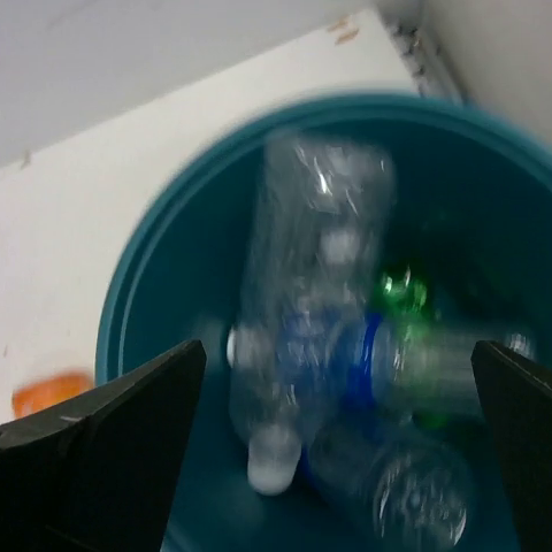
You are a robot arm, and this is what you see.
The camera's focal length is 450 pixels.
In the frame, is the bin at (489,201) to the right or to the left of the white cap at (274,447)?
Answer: right
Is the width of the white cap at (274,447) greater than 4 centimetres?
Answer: no
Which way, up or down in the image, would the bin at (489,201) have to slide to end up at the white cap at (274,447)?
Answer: down
